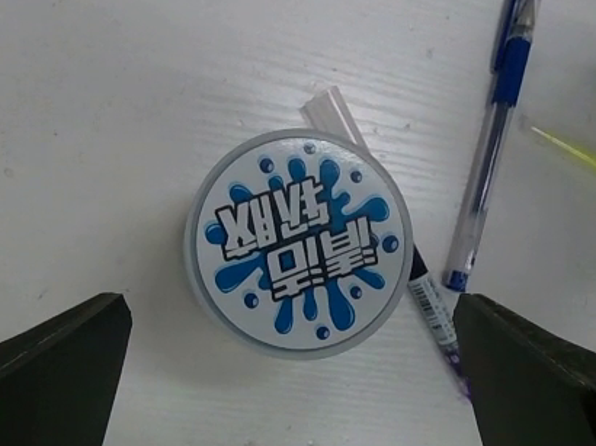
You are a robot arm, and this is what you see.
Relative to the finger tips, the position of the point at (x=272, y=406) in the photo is lower.
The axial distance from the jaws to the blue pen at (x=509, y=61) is 13.2 cm.
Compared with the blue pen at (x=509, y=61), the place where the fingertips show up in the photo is lower.
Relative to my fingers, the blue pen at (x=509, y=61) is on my right.
